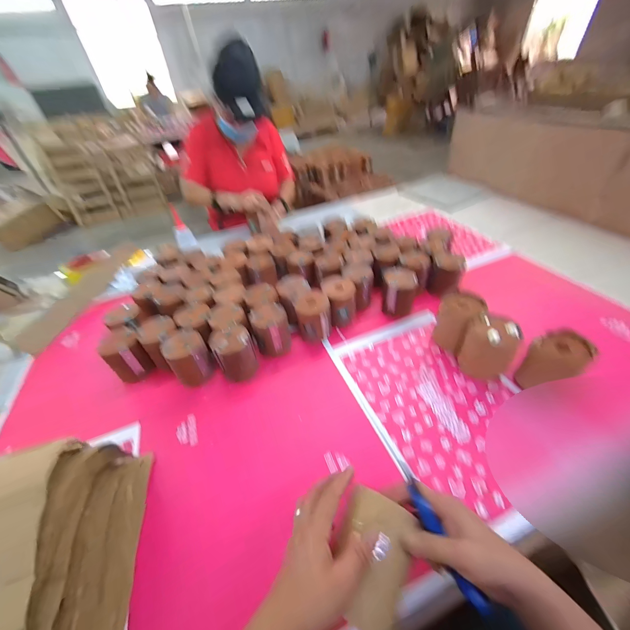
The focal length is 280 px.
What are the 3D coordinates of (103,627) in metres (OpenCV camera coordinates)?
(-0.257, 0.379, 0.343)

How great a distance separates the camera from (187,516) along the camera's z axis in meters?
0.513

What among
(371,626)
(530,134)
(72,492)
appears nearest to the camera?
(371,626)

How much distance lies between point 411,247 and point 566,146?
75.8cm

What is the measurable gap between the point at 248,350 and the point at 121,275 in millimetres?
633

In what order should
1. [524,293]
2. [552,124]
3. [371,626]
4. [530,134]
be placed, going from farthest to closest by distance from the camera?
[530,134]
[552,124]
[524,293]
[371,626]

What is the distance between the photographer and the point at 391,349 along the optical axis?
25.32 inches

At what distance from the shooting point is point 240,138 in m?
1.062

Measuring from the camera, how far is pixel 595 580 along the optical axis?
439mm

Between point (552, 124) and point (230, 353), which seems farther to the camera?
point (552, 124)

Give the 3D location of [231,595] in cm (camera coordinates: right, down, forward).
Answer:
(-14.6, 48.9, 49.3)

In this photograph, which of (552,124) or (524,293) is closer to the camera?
(524,293)

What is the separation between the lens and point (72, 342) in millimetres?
740

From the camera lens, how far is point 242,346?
567 millimetres

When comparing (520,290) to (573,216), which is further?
(573,216)

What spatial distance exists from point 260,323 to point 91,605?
456 millimetres

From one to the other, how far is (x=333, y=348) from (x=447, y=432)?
0.925 feet

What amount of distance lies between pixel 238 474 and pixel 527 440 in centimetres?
58.7

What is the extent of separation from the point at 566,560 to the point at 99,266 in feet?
4.303

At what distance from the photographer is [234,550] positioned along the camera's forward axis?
0.532 meters

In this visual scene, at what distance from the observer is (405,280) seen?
2.179 feet

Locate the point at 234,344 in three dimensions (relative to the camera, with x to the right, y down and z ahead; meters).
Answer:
(-0.163, 0.059, 0.569)

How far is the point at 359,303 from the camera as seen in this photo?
2.337 feet
